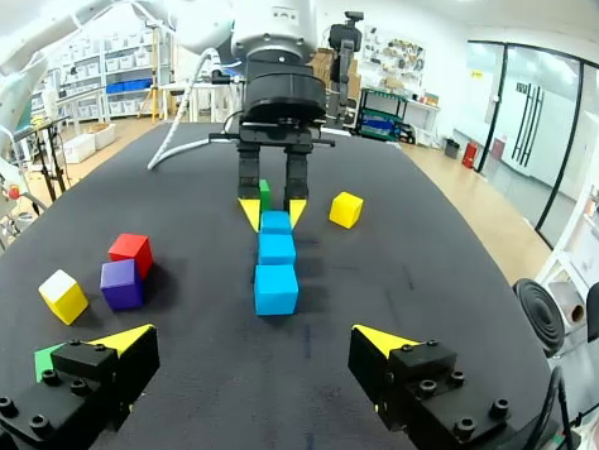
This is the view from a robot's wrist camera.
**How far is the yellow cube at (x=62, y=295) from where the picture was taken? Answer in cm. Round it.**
16cm

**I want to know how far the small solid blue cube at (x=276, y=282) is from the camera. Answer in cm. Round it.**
20cm

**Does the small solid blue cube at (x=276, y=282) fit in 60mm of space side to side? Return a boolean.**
true

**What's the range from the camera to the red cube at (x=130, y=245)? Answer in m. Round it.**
0.22m

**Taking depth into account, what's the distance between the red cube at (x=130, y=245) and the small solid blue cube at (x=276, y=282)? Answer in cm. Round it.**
13cm

